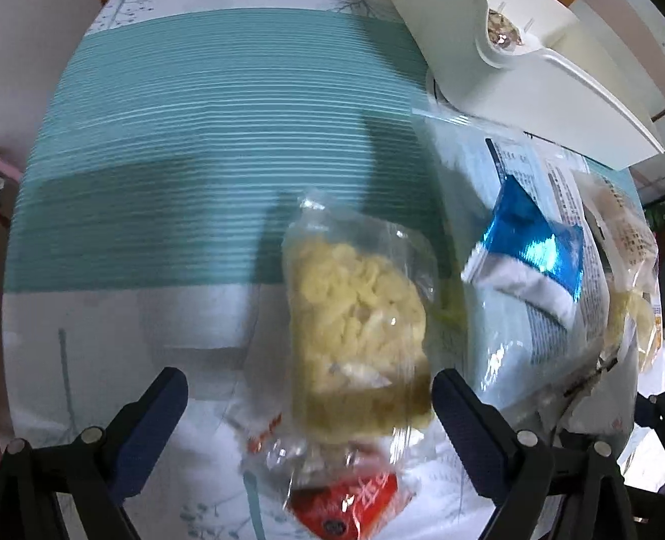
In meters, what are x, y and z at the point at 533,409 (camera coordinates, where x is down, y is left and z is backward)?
(0.088, -0.135, -0.157)

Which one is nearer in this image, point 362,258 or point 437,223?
point 362,258

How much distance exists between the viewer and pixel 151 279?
134 mm

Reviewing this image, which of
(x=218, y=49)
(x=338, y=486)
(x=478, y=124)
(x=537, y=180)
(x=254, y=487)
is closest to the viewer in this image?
(x=338, y=486)

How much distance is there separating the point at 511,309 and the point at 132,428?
14.6 cm

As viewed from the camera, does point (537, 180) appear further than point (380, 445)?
Yes

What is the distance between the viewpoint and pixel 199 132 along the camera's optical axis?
0.509ft

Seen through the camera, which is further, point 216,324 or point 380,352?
point 216,324

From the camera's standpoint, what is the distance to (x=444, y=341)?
0.484ft

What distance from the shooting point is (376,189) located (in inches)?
6.62

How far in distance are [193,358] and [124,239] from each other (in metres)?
0.073

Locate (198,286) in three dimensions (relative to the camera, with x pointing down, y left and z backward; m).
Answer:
(0.007, 0.064, -0.138)

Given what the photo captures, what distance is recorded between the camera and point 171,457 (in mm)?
118

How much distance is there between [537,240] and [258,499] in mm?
177

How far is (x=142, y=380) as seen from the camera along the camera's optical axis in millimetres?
123

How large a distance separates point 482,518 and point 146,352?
23.5 centimetres

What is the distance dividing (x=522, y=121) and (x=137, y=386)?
1.033 ft

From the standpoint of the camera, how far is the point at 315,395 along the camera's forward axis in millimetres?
107

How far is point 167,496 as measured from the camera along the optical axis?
112 millimetres

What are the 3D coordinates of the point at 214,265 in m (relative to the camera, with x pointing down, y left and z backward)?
(-0.002, 0.057, -0.142)

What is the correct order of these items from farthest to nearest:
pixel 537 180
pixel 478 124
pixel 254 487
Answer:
pixel 478 124 → pixel 537 180 → pixel 254 487

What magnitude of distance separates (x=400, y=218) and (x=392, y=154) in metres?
0.043

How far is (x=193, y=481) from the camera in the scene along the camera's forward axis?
117 millimetres
